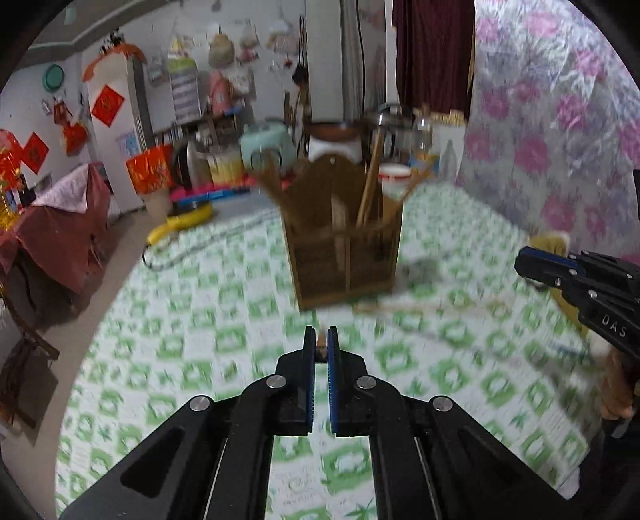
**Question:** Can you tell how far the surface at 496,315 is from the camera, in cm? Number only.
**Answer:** 29.2

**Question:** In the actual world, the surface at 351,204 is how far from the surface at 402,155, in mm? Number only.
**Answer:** 752

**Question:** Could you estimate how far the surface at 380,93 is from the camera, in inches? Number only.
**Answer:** 62.3

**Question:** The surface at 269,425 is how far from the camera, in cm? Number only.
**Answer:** 6.3

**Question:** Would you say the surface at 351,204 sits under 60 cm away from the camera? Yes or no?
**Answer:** Yes.

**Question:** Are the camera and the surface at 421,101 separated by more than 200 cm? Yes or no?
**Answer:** No.

